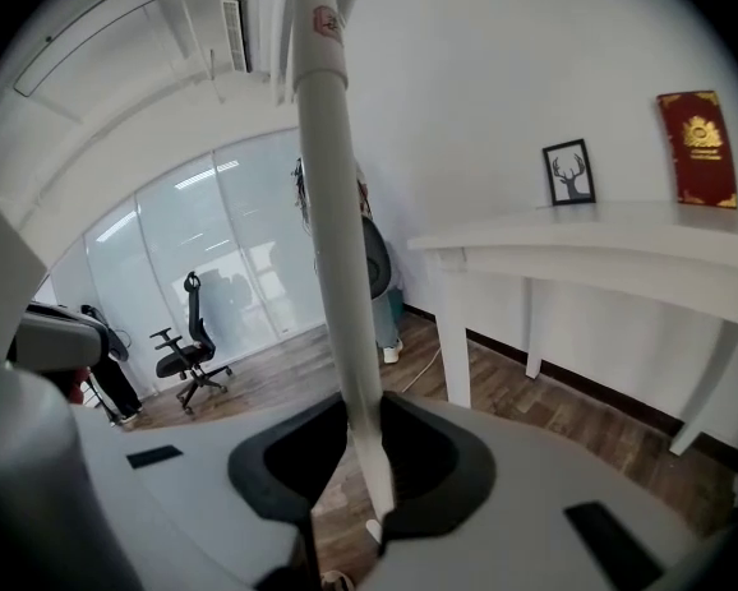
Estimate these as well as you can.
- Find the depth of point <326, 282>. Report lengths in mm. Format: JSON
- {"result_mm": 80}
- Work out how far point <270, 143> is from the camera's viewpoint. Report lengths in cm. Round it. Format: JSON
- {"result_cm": 175}
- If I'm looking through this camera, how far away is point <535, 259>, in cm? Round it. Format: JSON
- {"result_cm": 18}
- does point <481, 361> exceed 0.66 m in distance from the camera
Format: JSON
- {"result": true}
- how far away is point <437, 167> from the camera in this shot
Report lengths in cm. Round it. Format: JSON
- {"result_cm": 89}
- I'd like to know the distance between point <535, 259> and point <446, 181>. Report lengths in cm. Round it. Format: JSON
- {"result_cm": 91}
